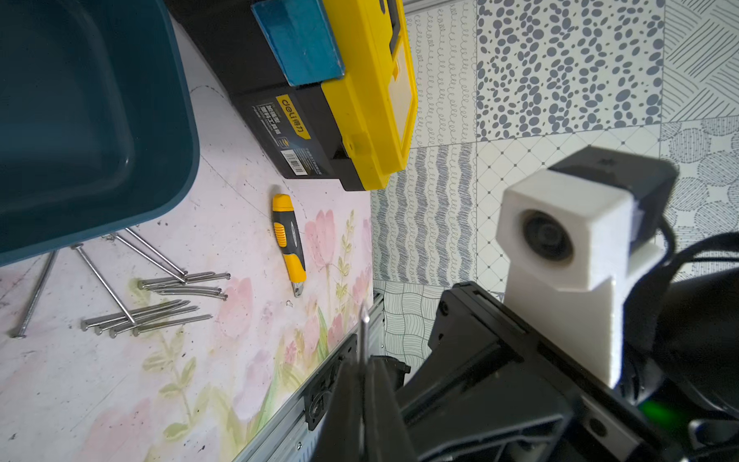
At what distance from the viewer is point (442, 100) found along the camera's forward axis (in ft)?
2.342

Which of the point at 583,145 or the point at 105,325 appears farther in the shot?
the point at 583,145

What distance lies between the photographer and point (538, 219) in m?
0.102

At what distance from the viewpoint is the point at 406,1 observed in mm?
687

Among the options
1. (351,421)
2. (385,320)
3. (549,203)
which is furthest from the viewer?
(385,320)

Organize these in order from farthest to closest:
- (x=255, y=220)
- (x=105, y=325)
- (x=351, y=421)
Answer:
(x=255, y=220) → (x=105, y=325) → (x=351, y=421)

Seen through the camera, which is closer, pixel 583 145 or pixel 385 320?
pixel 583 145

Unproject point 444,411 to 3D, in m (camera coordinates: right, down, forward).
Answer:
(0.028, 0.063, 0.108)

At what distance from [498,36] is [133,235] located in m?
0.787

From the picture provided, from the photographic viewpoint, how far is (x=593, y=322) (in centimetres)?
11.4

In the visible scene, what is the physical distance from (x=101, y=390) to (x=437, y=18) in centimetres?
87.3

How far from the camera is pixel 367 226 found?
71.8 centimetres

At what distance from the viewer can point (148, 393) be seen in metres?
0.241

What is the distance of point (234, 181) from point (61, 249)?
15.9cm

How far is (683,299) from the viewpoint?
14.7 cm

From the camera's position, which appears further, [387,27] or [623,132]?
[623,132]

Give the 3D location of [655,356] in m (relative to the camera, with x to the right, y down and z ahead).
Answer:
(0.149, 0.061, 0.153)

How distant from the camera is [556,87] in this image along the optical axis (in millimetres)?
622

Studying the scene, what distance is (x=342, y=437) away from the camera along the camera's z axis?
65 millimetres

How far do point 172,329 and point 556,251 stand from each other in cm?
30.7

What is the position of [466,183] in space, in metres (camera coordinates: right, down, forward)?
(0.247, -0.114, 0.717)

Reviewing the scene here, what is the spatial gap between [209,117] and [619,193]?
333 millimetres

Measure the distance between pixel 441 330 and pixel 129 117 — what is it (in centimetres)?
27.2
